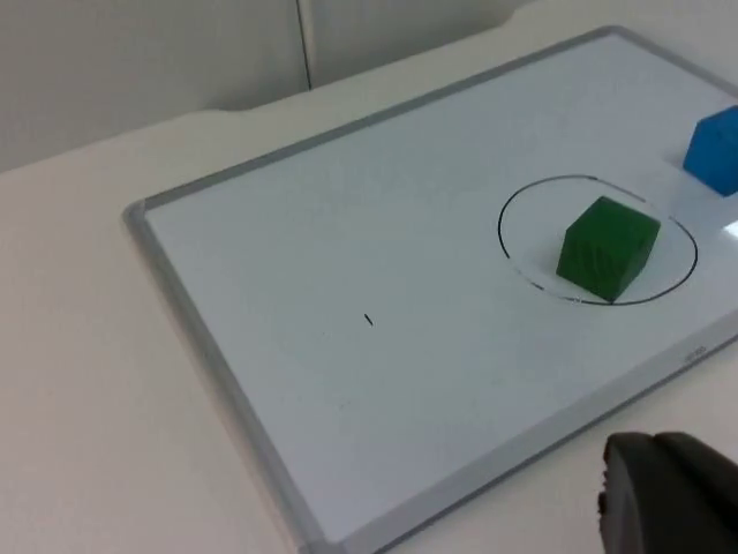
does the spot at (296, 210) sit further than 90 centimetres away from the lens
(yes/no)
No
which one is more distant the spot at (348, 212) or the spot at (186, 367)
The spot at (348, 212)
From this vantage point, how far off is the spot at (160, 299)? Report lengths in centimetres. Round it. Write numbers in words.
Fifty-six centimetres
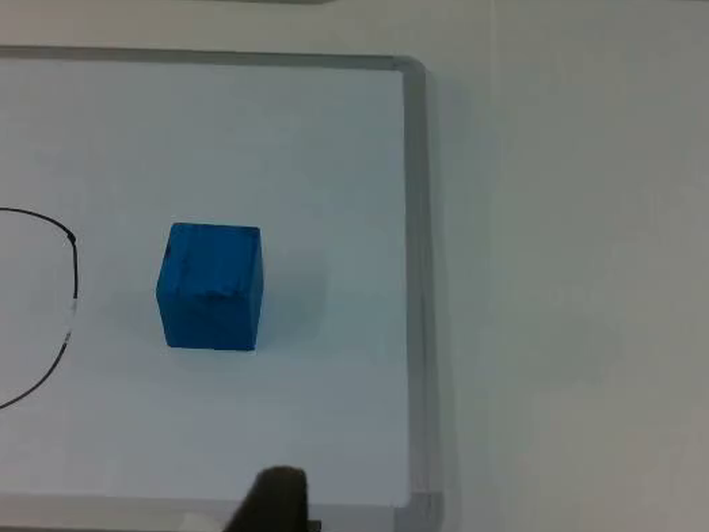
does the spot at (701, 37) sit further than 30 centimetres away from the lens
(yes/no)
Yes
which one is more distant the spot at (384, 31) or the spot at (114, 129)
The spot at (384, 31)
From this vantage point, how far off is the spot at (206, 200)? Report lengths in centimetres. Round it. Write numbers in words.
Fifty-four centimetres
